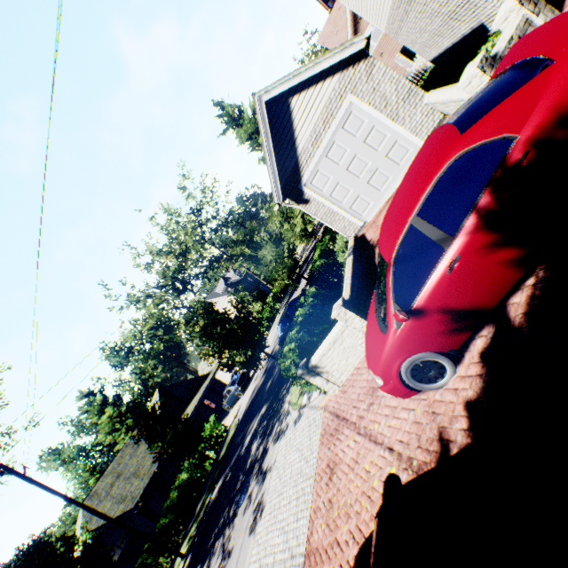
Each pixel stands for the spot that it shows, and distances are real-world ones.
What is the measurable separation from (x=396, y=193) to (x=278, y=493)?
30.3 feet

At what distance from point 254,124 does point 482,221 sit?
2458 cm

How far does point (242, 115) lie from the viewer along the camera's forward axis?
945 inches

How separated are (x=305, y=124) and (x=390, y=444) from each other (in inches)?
393

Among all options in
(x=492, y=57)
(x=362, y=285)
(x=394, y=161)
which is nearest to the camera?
(x=492, y=57)

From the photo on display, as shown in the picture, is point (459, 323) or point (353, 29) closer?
point (459, 323)

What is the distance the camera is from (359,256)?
396 inches

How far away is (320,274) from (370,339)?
35.2ft

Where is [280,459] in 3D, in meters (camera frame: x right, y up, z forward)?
(-0.14, -6.30, 10.20)

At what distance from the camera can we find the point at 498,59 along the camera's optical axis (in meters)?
4.76

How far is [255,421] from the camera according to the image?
16.8m

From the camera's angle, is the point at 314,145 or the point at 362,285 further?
the point at 314,145

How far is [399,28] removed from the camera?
1384 centimetres

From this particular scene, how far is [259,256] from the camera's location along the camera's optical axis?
18516 mm

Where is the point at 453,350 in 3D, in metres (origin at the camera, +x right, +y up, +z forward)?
(2.27, -0.88, 3.79)

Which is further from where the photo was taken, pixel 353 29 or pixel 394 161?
pixel 353 29

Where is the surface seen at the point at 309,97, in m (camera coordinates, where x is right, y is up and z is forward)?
(0.86, 6.36, 9.66)

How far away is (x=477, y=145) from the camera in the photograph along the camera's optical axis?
2.84 meters

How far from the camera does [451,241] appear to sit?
3203 mm

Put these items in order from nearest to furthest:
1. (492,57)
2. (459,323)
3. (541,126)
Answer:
(541,126) → (459,323) → (492,57)

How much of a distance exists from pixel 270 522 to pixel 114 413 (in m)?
59.3

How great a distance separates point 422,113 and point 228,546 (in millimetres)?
16378

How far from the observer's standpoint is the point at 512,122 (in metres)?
2.66
